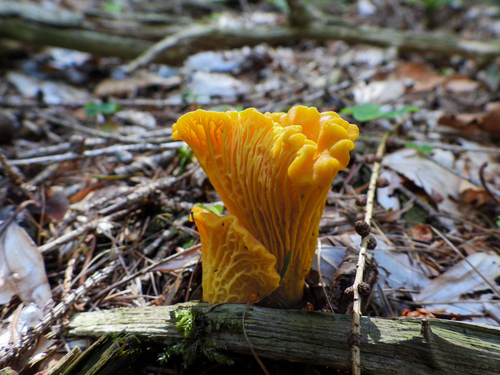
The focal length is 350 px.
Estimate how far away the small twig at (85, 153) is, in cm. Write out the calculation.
Endpoints: (7, 162), (185, 142)
True size ≈ 14.9 cm
Size in the image = sqrt((185 - 7)^2 + (162 - 142)^2) = 179 px
Depth = focal length * true size / size in the image = 350 * 14.9 / 179 = 29.1 cm
